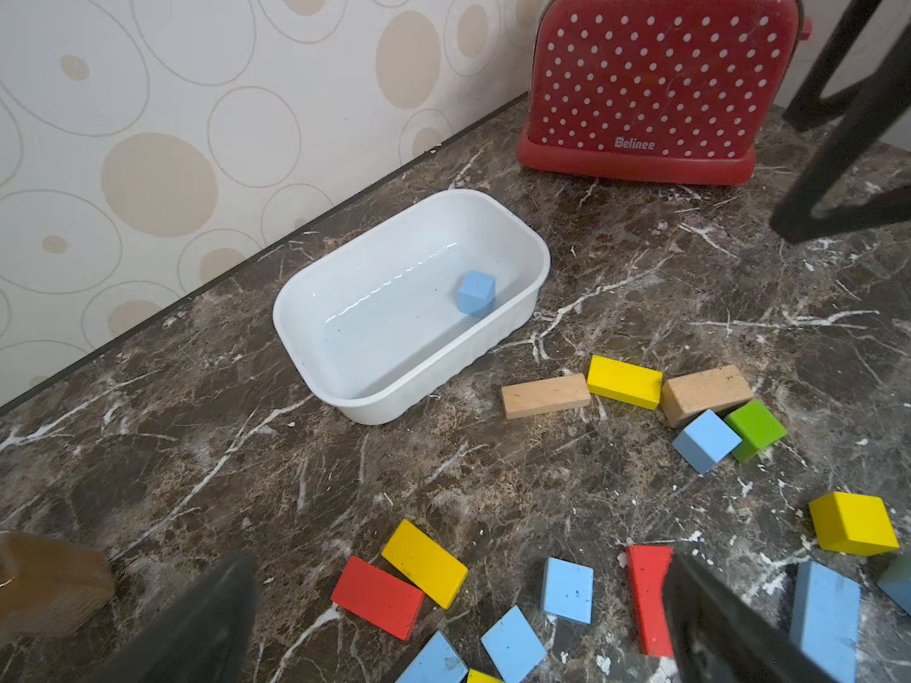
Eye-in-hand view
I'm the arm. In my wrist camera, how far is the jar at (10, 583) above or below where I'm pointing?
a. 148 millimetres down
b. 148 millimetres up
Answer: a
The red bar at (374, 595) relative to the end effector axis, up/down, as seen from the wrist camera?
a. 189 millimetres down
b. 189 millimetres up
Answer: a
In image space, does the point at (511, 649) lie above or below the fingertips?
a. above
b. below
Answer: b
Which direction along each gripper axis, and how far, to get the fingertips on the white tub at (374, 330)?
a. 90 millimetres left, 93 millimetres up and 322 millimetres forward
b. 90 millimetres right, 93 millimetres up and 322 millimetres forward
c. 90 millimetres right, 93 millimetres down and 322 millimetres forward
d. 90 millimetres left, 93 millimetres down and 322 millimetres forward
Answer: d
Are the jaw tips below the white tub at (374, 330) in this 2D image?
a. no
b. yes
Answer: b
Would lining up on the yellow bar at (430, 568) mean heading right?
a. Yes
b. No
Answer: b
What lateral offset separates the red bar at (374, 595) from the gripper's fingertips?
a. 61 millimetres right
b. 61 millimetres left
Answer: b
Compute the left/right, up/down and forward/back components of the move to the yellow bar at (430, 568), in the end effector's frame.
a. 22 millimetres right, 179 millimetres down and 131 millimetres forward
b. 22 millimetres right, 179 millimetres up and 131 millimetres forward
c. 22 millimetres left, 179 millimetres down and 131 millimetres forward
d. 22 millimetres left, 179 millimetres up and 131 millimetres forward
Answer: c
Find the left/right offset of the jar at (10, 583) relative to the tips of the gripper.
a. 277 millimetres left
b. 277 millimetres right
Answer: a
